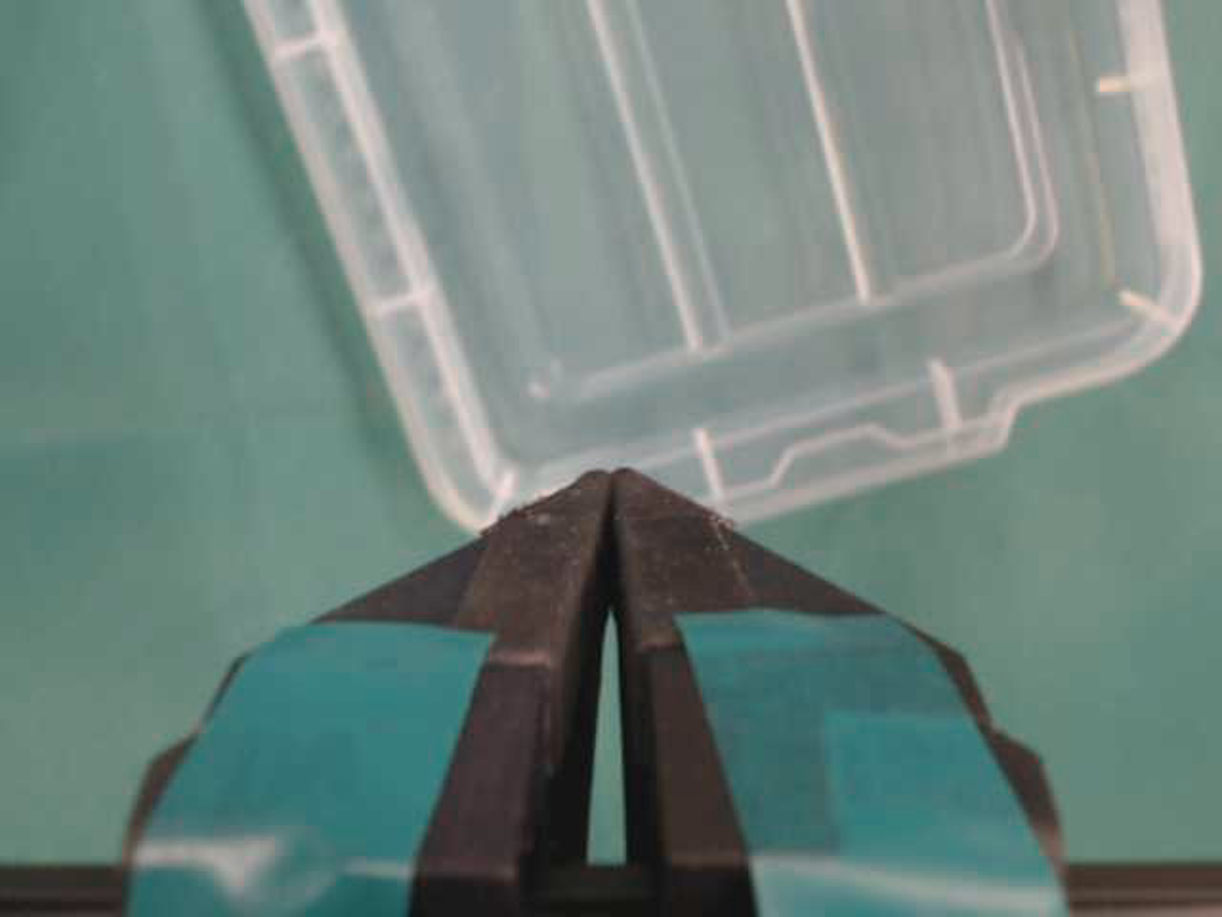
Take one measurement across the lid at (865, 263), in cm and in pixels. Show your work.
Physical size ~ 21.2 cm
Edges: (346, 263), (1198, 263)
Size in the image = 1198 - 346 = 852 px
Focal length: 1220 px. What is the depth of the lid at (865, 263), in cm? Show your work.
Depth = focal length * physical size / size in the image = 1220 * 21.2 / 852 = 30.4 cm
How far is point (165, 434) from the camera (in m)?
0.308
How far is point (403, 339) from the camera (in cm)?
29.9
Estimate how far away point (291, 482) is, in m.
0.313
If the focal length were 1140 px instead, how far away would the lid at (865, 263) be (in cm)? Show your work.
Depth = focal length * physical size / size in the image = 1140 * 21.2 / 852 = 28.4 cm
